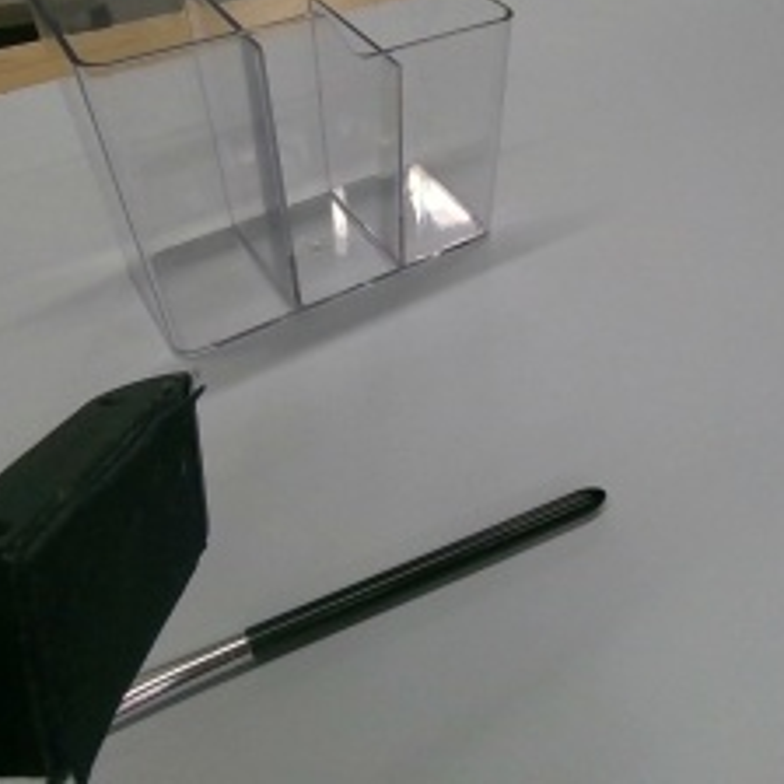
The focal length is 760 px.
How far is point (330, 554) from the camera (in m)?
0.202
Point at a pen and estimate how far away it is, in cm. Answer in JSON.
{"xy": [285, 635], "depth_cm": 18.4}
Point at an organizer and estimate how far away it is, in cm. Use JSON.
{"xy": [295, 75], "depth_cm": 20.2}
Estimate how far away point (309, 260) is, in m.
0.249
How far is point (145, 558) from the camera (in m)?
0.079
